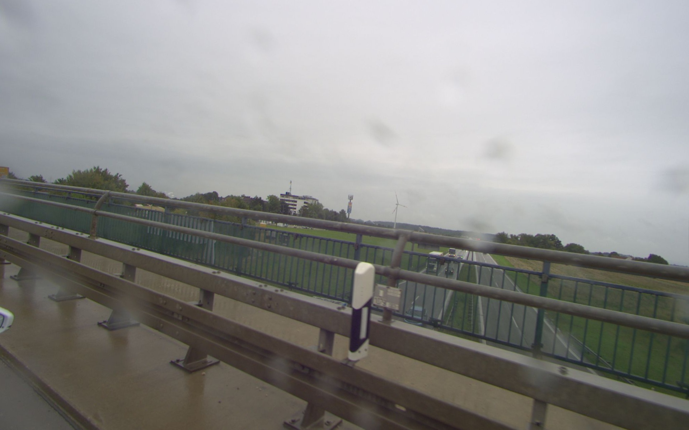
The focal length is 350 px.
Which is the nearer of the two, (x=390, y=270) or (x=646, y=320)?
(x=646, y=320)

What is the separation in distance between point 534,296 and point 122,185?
75027 mm

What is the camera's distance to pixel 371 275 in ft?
16.8

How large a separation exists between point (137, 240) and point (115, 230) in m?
1.13

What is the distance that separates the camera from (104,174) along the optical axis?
210 feet

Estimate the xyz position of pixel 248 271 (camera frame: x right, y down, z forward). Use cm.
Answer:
(-176, 82, 639)

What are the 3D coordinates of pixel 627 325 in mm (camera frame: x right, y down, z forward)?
(2851, 990, 3589)

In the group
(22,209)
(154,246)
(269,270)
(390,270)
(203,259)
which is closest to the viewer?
(390,270)

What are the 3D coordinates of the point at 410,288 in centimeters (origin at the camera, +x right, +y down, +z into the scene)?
(87, 84, 478)

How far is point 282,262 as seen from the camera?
19.6 feet

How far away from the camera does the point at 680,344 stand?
3.36 meters

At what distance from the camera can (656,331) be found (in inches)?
137

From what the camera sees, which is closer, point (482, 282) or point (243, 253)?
point (482, 282)

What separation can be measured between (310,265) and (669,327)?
433 cm

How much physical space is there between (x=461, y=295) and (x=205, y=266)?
4989 millimetres

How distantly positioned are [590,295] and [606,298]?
2.99 m

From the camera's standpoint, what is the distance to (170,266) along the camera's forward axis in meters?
7.29

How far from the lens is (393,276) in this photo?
4960 mm

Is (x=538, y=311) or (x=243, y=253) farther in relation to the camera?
(x=243, y=253)

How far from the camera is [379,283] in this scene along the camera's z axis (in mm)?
4999

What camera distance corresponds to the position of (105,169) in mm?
65177

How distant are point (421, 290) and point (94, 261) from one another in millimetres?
6293

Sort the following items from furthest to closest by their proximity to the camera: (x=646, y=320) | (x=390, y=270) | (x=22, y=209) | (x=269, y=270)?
(x=22, y=209) → (x=269, y=270) → (x=390, y=270) → (x=646, y=320)
